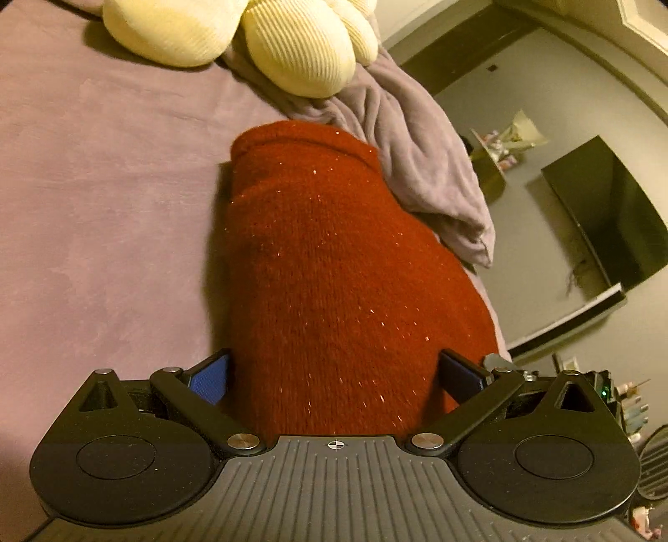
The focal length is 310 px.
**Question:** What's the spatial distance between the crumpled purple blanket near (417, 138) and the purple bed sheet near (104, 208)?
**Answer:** Somewhere around 40.3 centimeters.

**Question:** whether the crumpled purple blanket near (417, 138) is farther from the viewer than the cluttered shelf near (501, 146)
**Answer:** No.

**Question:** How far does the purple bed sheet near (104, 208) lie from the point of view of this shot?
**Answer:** 13.1 centimeters, roughly.

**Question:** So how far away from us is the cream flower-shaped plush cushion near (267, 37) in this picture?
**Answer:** The cream flower-shaped plush cushion near (267, 37) sits about 26.8 centimeters away.

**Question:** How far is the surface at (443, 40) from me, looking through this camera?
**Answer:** 267.3 centimeters.

